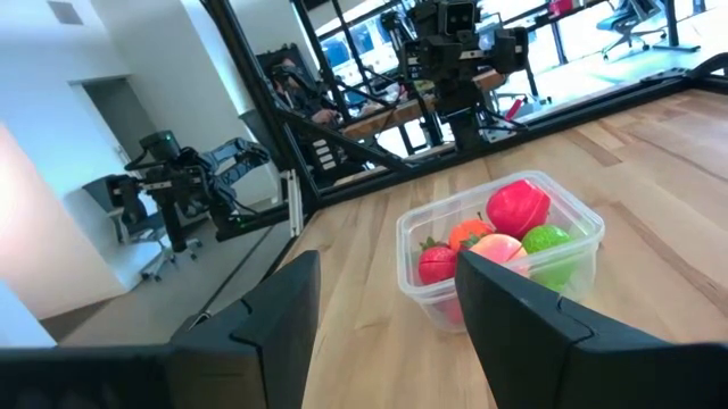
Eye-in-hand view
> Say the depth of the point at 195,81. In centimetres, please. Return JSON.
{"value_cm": 387.1}
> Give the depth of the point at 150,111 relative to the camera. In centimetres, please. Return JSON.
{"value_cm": 402.2}
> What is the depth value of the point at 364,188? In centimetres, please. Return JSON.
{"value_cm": 80.7}
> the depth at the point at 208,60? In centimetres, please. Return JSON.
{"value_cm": 380.0}
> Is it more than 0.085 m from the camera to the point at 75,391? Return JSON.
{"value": false}
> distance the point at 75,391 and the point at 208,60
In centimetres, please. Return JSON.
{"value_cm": 433.3}
